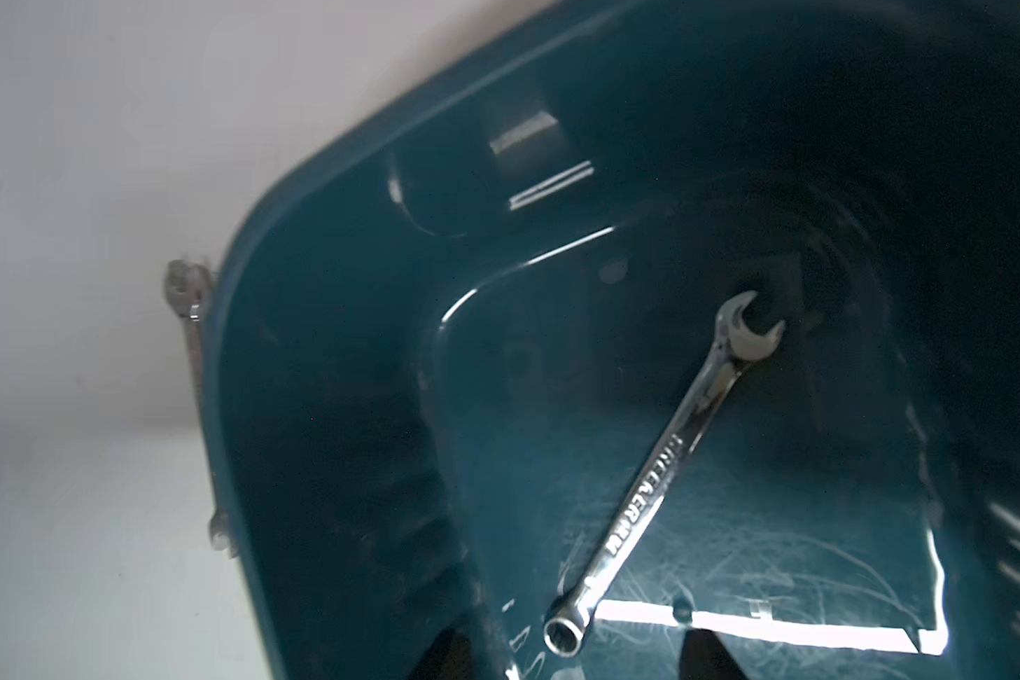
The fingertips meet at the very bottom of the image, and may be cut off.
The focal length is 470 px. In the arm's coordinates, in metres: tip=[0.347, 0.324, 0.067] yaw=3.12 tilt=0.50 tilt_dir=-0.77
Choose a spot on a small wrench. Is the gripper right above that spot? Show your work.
Small wrench: pixel (188, 281)
Where the gripper would land: (636, 541)
Offset right in the picture ≈ -0.200 m
Offset up in the picture ≈ 0.078 m
Picture right, in the arm's axes = (cos(yaw), sin(yaw)) = (cos(3.12), sin(3.12)) = (-1.000, 0.022)
Picture up, in the arm's axes = (-sin(yaw), cos(yaw)) = (-0.022, -1.000)
Move = offset right × picture right + offset up × picture up = -0.200 × (-1.000, 0.022) + 0.078 × (-0.022, -1.000) = (0.198, -0.082) m
Goal = tip + move = (0.347, 0.324) + (0.198, -0.082) = (0.545, 0.242) m
Distance to move = √(0.198² + (-0.082)²) = 0.214 m
Lined up (within 0.02 m)? 0.214 ≥ 0.02, so no
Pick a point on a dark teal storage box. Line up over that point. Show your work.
Dark teal storage box: pixel (394, 477)
Where the gripper would land: (636, 541)
Offset right in the picture ≈ -0.071 m
Offset up in the picture ≈ 0.017 m
Picture right, in the arm's axes = (cos(yaw), sin(yaw)) = (cos(3.12), sin(3.12)) = (-1.000, 0.022)
Picture up, in the arm's axes = (-sin(yaw), cos(yaw)) = (-0.022, -1.000)
Move = offset right × picture right + offset up × picture up = -0.071 × (-1.000, 0.022) + 0.017 × (-0.022, -1.000) = (0.071, -0.019) m
Goal = tip + move = (0.347, 0.324) + (0.071, -0.019) = (0.418, 0.305) m
Distance to move = √(0.071² + (-0.019)²) = 0.073 m
Lined up to begin with (within 0.02 m)? 0.073 ≥ 0.02, so no
